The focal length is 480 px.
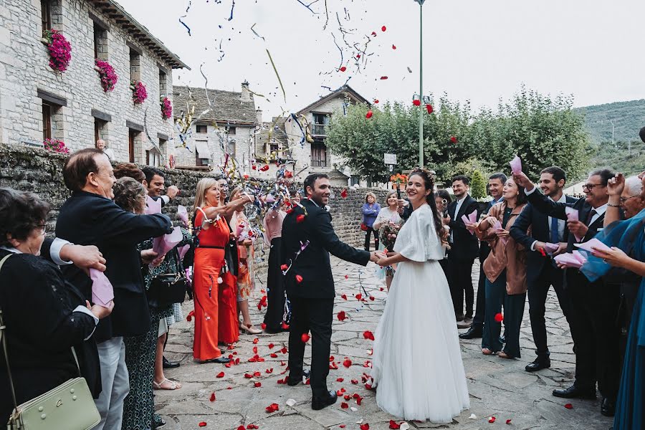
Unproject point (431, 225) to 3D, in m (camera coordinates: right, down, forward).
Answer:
(1.00, 0.10, 4.44)

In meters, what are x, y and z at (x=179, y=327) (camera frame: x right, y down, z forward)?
(-2.19, 1.73, 7.43)

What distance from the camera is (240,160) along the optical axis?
4.95 m

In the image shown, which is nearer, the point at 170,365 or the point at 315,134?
the point at 170,365

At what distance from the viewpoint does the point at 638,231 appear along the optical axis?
325 cm

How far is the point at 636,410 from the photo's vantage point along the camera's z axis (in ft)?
10.1

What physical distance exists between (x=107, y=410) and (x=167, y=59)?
2296cm

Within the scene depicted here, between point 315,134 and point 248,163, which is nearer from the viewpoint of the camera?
point 248,163

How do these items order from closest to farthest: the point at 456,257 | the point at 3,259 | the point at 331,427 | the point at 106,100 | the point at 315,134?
the point at 3,259 < the point at 331,427 < the point at 456,257 < the point at 106,100 < the point at 315,134

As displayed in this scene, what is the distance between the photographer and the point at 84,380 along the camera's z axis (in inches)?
91.4

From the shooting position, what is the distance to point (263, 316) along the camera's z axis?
8.25 meters

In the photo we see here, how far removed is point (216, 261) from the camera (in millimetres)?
5891

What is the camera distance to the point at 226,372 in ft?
17.9

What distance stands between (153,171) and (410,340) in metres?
3.36

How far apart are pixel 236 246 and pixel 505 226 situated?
3606mm

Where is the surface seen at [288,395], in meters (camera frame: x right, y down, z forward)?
(-0.34, 1.78, 4.78)

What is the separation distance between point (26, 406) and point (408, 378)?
2.98 metres

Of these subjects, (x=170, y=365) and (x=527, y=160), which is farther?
(x=527, y=160)

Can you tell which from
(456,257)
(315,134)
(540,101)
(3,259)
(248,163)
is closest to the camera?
(3,259)

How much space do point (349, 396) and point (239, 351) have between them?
6.82 feet

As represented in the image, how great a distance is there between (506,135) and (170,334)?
25.9m

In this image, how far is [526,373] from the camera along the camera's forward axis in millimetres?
5328

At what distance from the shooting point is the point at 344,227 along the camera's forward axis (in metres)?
20.3
